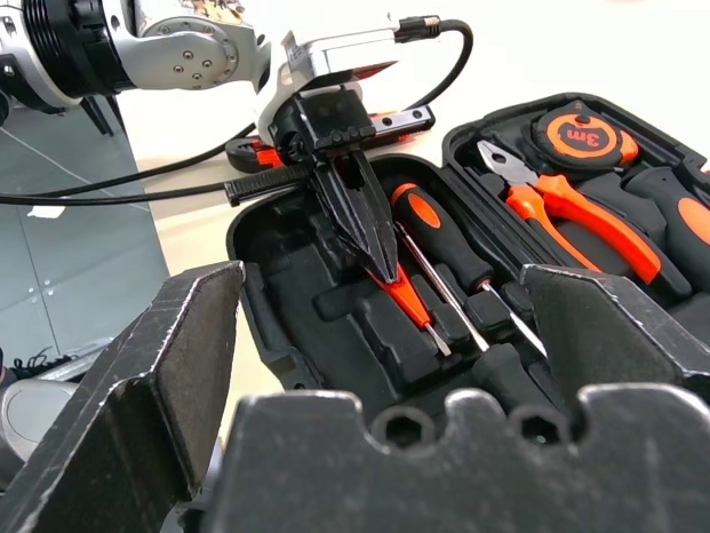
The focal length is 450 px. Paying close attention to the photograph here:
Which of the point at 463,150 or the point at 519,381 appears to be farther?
the point at 463,150

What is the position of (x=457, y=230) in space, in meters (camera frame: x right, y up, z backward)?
(0.059, 0.021, -0.258)

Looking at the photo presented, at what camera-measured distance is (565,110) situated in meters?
0.314

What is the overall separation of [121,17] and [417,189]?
18.3 cm

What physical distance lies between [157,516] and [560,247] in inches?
9.19

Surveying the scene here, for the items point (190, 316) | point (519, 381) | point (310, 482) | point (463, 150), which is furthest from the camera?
point (463, 150)

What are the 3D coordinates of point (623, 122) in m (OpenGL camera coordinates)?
(0.182, 0.097, -0.303)

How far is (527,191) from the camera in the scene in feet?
0.879

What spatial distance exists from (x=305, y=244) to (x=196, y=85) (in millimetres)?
115

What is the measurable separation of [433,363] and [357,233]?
74mm

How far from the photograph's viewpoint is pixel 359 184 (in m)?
0.241

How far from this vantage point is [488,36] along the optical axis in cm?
44.3

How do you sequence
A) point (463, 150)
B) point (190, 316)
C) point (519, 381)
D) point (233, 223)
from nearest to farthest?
1. point (190, 316)
2. point (519, 381)
3. point (233, 223)
4. point (463, 150)

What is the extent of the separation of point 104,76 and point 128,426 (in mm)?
254

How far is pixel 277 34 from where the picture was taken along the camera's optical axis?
19.6cm

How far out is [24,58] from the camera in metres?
0.230

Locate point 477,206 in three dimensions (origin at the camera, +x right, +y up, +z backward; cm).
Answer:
(7.2, 3.5, -26.5)

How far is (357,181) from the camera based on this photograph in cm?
24.3

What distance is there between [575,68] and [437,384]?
1.094 feet

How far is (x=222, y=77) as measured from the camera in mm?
266

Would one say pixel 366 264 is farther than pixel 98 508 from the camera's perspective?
Yes

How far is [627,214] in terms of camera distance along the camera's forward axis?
0.844ft
